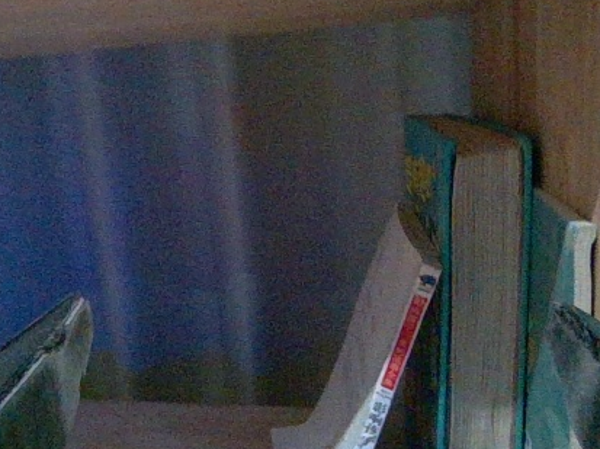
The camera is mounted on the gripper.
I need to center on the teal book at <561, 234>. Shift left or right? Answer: right
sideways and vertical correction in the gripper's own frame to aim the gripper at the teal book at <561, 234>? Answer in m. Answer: right: 0.099; down: 0.047
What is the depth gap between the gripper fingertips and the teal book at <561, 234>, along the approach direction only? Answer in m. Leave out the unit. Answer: 0.097
